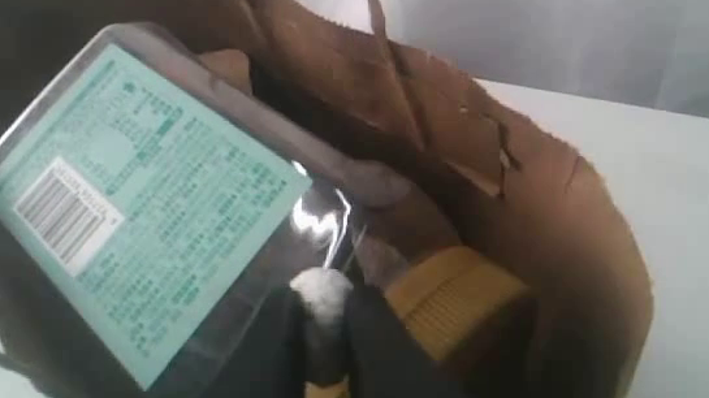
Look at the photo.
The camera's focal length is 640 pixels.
<question>Measure the sideways offset of the ribbed gold lid at <462, 293> from the jaws.</question>
<answer>Around 3.8 cm right.</answer>
<question>Along the approach direction, how far is the ribbed gold lid at <462, 293> past the fingertips?</question>
<answer>Approximately 3.6 cm.</answer>
